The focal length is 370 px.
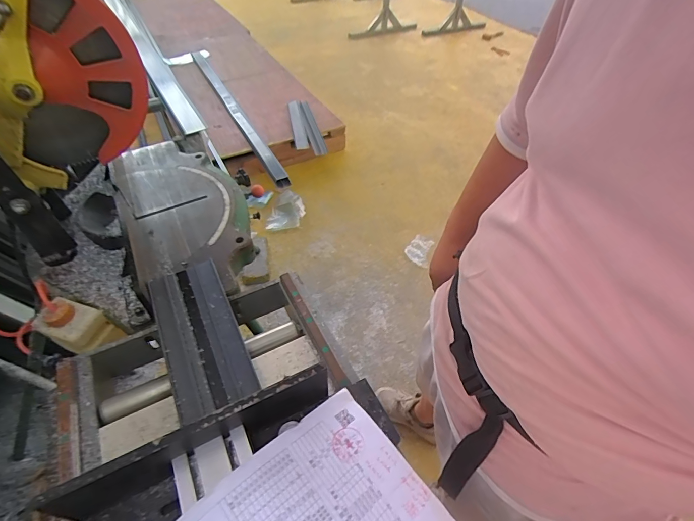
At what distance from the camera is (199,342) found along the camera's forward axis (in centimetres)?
54.8

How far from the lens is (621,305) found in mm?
226

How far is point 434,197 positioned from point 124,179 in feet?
5.264

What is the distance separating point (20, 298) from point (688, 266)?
135.9 cm

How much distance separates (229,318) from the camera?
0.580 meters

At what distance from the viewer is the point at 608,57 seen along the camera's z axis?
0.736ft

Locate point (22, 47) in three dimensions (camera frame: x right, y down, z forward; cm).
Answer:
(-42.1, -27.7, 48.1)

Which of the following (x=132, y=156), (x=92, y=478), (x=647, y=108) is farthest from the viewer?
(x=132, y=156)

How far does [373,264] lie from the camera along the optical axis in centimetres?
174.4

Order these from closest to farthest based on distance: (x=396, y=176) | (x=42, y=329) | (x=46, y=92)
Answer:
(x=46, y=92) → (x=42, y=329) → (x=396, y=176)

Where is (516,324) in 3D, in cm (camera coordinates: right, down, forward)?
(14.2, 5.4, 31.0)

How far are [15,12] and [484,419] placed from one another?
734mm

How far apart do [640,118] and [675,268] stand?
0.277 ft

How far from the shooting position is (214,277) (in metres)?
0.638

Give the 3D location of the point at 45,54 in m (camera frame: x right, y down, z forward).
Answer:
(-0.422, -0.287, 0.517)

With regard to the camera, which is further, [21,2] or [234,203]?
[234,203]

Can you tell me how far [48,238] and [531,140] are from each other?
77.2cm

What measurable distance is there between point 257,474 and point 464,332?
0.875ft

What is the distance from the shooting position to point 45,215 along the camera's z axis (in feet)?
2.045

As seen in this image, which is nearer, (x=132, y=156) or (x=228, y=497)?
(x=228, y=497)

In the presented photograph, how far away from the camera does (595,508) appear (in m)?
0.364

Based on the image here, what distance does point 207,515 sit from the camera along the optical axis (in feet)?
1.190

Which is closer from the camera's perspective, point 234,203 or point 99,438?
point 99,438
